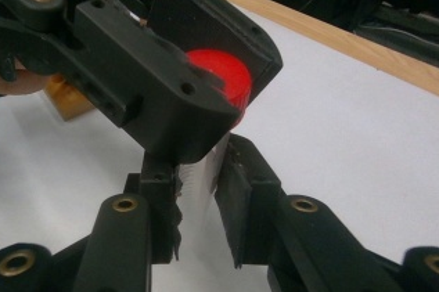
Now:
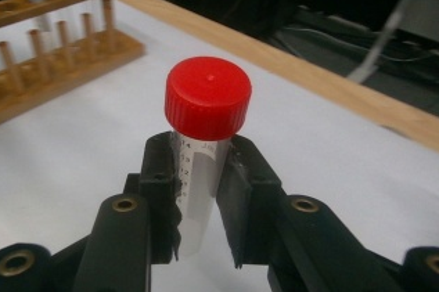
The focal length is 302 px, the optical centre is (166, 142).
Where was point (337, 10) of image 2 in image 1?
[427, 7]
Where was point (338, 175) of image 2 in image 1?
out of view
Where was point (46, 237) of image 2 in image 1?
hidden
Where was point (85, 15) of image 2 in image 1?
hidden
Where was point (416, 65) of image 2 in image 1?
out of view
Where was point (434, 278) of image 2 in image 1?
on the gripper
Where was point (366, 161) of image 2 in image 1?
out of view
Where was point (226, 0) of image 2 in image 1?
out of view
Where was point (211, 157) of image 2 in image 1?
moved
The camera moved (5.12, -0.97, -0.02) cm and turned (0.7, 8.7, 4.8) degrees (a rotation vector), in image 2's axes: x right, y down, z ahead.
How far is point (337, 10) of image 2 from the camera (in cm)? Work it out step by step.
Match in image 1: (427, 7)
Lens distortion: small
With the camera's turn undone = (427, 7) rotated by (-0.7, -8.7, -4.8) degrees = (344, 8)
Parallax in x = 344 − 337 = 7 px, too small to triangulate
Depth ≈ 186.6 cm
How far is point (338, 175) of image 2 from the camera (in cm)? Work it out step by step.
Match in image 1: out of view, so can't triangulate
Depth ≈ 27.2 cm
